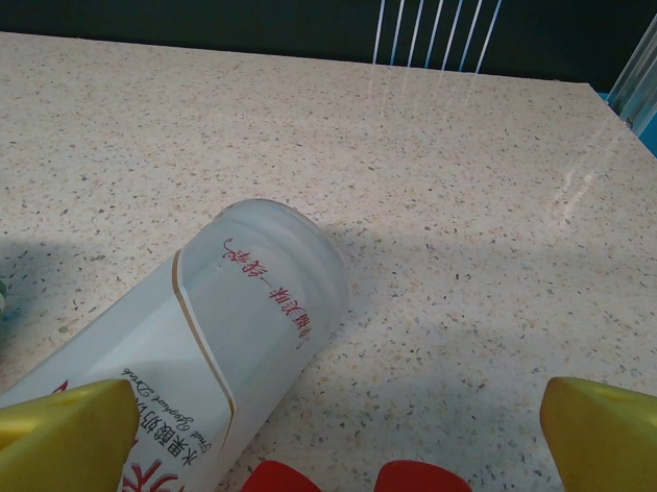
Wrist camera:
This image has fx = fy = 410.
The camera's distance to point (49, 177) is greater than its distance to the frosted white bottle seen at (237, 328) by 5.0 inches.
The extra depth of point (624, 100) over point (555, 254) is 6.8 inches.
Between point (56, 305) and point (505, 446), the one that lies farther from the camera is point (56, 305).
